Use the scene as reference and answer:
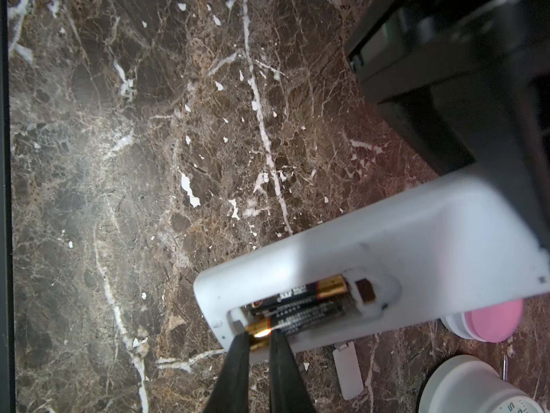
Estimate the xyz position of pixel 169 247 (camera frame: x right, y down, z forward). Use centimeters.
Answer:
(-9.6, 3.5, 20.1)

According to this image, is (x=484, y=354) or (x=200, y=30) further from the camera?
(x=484, y=354)

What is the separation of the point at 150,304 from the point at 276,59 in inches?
9.61

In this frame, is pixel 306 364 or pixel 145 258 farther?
pixel 306 364

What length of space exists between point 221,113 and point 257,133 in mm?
38

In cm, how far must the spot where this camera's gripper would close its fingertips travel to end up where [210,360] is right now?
15.5

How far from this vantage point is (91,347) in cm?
18.3

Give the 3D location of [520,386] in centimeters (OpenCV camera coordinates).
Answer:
(31.8, 21.9, 31.9)

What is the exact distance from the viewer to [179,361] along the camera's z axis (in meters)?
0.20

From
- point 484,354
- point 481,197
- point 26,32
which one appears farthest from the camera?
point 484,354

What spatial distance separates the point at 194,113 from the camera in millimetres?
207

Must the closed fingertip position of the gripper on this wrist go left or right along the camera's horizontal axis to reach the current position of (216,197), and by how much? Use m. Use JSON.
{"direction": "left", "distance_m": 0.047}

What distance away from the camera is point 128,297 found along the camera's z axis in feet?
0.63

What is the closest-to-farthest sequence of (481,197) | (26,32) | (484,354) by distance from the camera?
(481,197), (26,32), (484,354)

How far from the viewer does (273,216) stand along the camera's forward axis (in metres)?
0.23

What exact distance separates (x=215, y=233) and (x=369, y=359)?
0.21 meters

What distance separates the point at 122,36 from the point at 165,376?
0.925 feet

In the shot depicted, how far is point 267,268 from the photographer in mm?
91

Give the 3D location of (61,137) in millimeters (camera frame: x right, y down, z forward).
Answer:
(-176, -53, 178)

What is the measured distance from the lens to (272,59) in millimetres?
228

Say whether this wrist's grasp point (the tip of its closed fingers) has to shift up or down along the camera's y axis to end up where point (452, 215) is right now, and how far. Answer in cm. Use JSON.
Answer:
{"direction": "up", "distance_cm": 5.0}

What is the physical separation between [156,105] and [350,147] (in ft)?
0.63

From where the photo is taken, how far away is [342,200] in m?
0.25

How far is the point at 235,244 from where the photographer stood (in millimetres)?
218

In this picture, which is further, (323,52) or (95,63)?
(323,52)

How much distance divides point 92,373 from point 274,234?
0.20m

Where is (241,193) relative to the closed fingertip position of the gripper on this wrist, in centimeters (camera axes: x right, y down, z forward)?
(-2.4, -6.4, 12.7)
